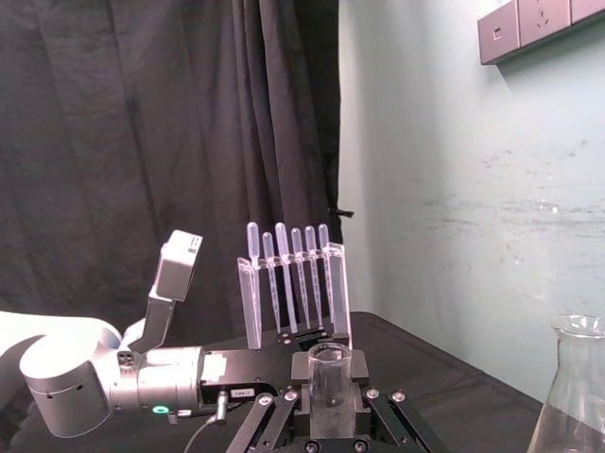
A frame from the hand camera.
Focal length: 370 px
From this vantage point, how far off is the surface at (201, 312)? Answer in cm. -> 119.6
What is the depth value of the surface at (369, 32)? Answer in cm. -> 114.8
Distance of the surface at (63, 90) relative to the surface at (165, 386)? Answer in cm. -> 107.4
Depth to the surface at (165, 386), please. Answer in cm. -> 33.3
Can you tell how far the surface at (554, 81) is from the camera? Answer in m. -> 0.655
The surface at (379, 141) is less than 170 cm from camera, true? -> Yes.
